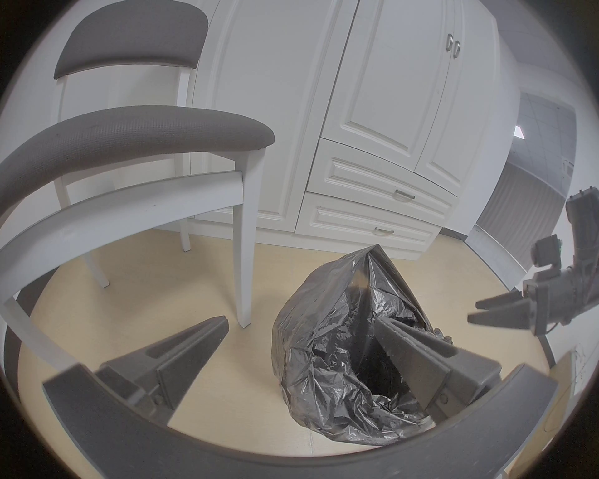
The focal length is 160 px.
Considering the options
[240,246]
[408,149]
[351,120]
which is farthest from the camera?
[408,149]

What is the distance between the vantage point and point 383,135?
17.45 inches

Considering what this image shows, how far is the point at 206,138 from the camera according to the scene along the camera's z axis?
9.8 centimetres

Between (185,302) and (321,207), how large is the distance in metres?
0.55

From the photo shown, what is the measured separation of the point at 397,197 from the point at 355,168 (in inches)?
9.18

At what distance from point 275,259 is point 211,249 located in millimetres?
251

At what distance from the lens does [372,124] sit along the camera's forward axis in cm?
42.2

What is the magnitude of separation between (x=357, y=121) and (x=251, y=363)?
726 mm

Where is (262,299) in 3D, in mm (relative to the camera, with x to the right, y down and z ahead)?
(-111, 180, 470)

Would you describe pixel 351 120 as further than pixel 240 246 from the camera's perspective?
Yes

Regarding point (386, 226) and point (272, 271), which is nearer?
point (272, 271)

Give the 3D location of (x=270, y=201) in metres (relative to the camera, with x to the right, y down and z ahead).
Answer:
(-0.102, -0.135, 0.561)

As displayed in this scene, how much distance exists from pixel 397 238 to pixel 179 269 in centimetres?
92.8

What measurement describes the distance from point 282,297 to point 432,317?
0.63 meters

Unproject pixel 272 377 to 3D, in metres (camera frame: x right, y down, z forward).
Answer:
(-0.061, 0.313, 0.296)

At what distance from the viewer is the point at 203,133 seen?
0.09 m

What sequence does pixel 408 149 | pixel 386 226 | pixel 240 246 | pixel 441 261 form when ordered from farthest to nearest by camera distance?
pixel 441 261 → pixel 386 226 → pixel 408 149 → pixel 240 246

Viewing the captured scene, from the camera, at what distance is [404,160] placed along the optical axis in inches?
19.61

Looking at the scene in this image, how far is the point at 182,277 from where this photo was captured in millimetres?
445

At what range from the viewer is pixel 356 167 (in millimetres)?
505

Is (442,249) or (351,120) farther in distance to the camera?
(442,249)

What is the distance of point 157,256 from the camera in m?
0.47

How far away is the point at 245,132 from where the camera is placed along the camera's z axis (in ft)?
0.39
